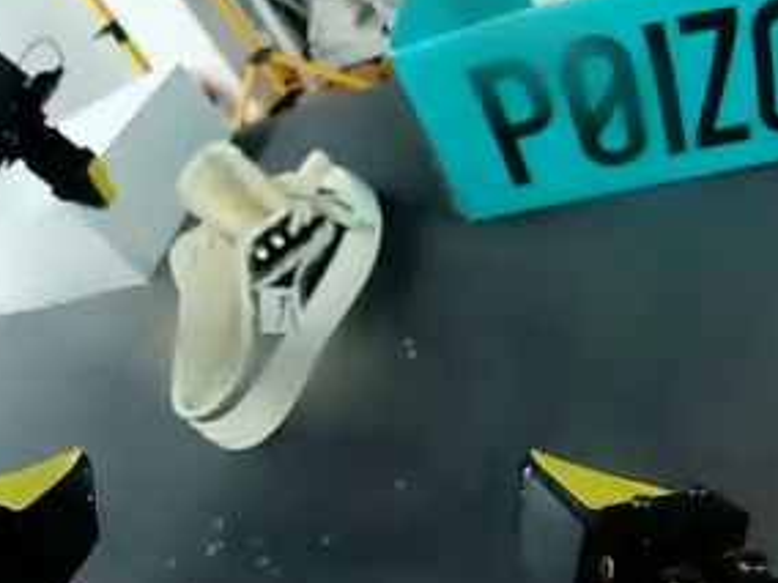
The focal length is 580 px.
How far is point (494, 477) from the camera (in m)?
0.29
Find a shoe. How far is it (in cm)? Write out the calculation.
Location: (267, 286)
Endpoints: (246, 449), (285, 173)
Size in pixels = √((285 − 246)² + (449 − 173)²) = 279 px
Real size ≈ 21.1 cm
Depth = focal length × real size / size in pixels = 580 × 21.1 / 279 = 43.9 cm
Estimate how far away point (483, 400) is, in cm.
33.0
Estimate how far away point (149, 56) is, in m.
2.50
